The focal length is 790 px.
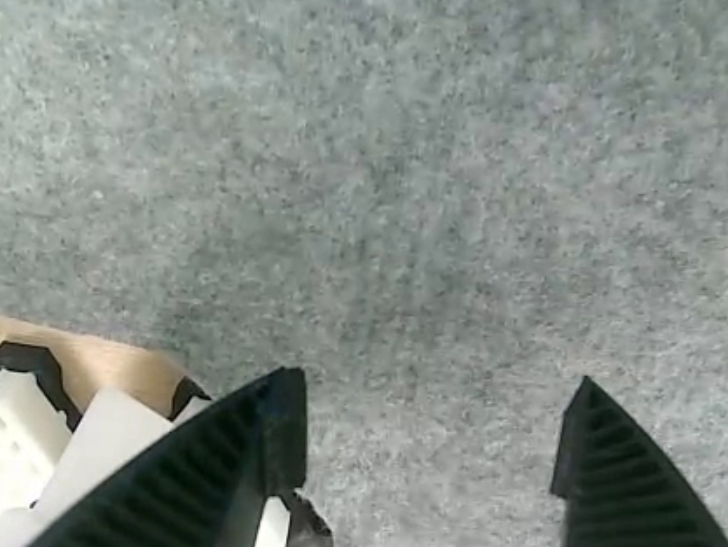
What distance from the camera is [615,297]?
0.202m

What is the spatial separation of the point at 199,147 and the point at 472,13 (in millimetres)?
71

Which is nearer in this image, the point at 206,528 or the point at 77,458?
the point at 206,528

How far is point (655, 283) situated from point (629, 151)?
0.037 m

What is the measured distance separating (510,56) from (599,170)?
35 millimetres

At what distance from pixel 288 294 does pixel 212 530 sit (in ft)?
0.374

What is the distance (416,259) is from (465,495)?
80 mm

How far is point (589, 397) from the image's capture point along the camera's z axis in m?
0.123

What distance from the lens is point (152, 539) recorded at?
9.2cm

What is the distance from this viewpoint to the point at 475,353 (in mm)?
213

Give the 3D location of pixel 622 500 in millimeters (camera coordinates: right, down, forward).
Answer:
(32, 28, 99)

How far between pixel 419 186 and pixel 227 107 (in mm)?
49

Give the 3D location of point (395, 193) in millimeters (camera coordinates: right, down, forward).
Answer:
(8, -20, 193)

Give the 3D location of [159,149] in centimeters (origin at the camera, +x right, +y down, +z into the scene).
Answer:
(-5.0, -3.0, 19.0)

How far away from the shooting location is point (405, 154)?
18.8cm

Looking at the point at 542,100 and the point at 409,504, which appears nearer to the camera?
the point at 542,100

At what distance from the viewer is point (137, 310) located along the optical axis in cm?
21.2

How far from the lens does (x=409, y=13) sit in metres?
0.172

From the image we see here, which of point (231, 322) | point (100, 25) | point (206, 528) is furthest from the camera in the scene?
point (231, 322)

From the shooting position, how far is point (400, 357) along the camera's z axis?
0.215m

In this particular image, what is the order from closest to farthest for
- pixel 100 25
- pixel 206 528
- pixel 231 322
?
pixel 206 528 < pixel 100 25 < pixel 231 322

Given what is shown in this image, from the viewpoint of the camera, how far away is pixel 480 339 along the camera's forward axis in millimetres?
211

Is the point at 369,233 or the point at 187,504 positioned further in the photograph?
the point at 369,233
